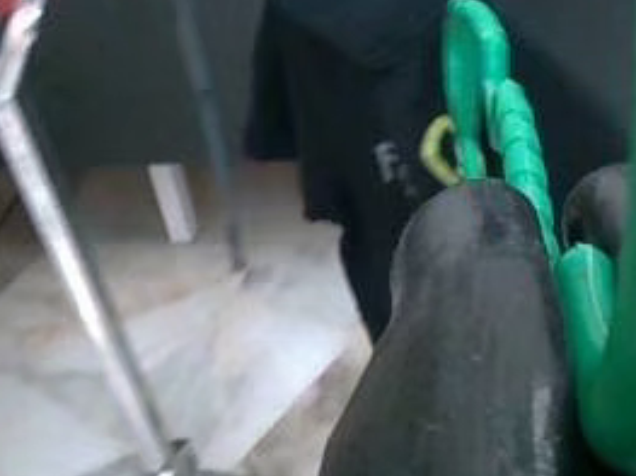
### What distance separates the point at (368, 390) from the camera, in cm?
6.6 centimetres

### What's the depth of the point at (18, 167) in this frame, in cm?
66.6 centimetres

### What's the z-distance of the point at (354, 424) from the camera, in cm?
6.4 centimetres

